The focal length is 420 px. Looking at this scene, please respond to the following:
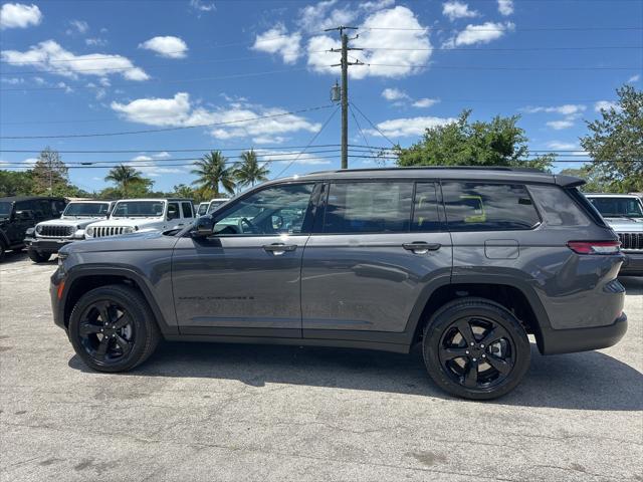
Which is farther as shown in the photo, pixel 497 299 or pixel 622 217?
pixel 622 217

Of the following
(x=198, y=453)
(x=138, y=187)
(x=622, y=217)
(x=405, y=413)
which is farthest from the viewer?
(x=138, y=187)

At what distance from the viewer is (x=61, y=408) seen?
10.8 ft

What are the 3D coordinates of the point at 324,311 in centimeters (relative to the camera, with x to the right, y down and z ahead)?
(2, 59, 353)

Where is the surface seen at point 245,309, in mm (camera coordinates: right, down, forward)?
(-653, 593, 3660)

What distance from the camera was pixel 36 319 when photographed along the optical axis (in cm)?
597

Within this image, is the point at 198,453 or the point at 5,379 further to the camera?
the point at 5,379

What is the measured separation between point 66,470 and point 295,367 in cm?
202

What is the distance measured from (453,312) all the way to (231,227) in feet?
6.60

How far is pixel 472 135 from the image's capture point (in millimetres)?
24438

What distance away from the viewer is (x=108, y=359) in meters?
3.95

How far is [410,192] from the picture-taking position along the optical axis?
3.55 metres

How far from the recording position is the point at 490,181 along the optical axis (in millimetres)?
3490

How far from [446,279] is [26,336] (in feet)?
16.3

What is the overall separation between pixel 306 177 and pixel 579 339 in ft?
8.39

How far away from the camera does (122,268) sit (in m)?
3.80

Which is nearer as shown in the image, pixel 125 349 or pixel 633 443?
pixel 633 443

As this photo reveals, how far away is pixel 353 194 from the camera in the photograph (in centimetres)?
363

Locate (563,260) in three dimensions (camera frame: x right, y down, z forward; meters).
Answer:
(1.84, 0.15, 3.23)

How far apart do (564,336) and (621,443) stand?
777 mm

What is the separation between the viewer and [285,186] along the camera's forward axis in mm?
3789

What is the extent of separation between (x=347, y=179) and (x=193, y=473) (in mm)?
2441

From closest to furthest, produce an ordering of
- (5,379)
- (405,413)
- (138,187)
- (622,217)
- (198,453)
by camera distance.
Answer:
(198,453), (405,413), (5,379), (622,217), (138,187)
